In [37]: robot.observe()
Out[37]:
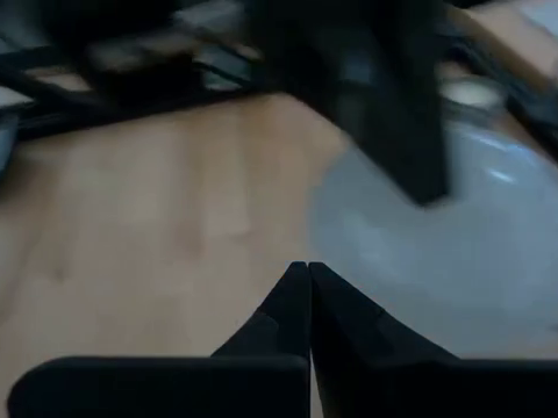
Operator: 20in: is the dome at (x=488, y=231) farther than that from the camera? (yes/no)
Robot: No
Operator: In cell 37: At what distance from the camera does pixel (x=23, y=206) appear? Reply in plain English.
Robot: Approximately 16in.
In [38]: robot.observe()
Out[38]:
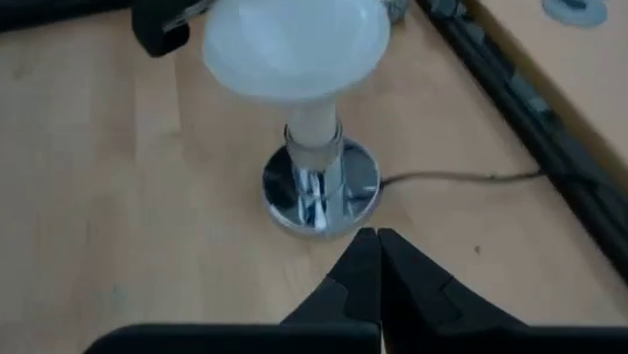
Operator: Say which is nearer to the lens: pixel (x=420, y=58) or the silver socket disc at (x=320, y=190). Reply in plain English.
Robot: That would be the silver socket disc at (x=320, y=190).
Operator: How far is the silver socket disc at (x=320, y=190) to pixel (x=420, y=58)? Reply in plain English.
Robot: Roughly 8in in a straight line.
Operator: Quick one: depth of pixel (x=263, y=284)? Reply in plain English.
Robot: It's roughly 11in from the lens.
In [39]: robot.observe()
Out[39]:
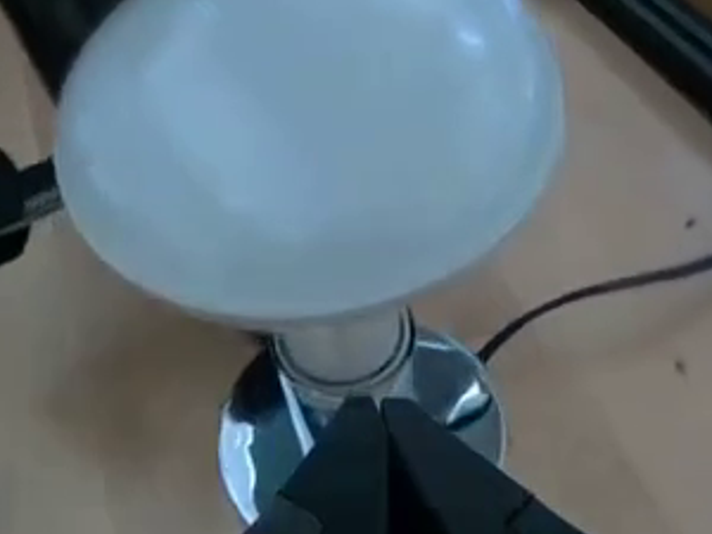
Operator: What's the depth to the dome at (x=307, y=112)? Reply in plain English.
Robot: That's 6in.
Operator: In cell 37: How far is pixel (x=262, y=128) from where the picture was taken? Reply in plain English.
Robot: Looks like 18in.
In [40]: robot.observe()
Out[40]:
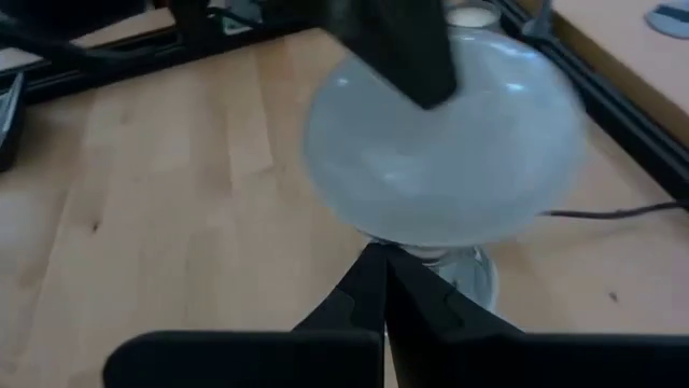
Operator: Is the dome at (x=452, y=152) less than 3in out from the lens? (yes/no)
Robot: No
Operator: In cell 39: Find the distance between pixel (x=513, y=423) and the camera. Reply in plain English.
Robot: 11in.
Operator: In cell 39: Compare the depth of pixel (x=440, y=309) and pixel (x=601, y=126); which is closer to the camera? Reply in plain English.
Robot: Should be pixel (x=440, y=309).
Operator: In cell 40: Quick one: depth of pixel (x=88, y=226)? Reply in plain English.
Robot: The depth is 13in.
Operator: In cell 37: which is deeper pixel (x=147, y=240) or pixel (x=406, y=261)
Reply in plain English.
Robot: Pixel (x=147, y=240) is further away.
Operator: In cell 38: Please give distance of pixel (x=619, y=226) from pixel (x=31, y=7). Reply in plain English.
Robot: Around 25in.
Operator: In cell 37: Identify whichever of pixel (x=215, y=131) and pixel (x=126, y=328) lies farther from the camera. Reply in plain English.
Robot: Pixel (x=215, y=131) is deeper.
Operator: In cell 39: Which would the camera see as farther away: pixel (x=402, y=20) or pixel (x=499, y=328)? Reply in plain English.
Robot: My answer is pixel (x=499, y=328).
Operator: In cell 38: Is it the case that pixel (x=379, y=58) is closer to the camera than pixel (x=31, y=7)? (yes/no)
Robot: Yes
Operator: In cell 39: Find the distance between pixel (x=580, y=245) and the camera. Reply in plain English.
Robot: It's roughly 13in from the lens.
